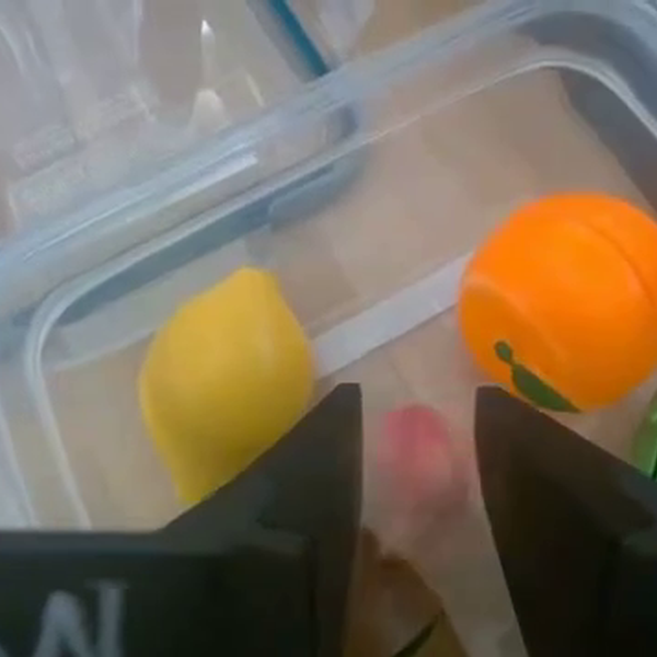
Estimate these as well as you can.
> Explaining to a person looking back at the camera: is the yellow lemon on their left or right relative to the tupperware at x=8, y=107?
left
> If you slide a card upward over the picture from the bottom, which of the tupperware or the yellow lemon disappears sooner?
the yellow lemon
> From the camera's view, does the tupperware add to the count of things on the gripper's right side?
no
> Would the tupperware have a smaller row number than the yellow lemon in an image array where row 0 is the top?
yes
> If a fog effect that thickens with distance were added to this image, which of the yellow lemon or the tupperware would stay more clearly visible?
the yellow lemon
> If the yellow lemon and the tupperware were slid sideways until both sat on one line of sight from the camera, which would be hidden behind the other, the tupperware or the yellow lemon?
the tupperware
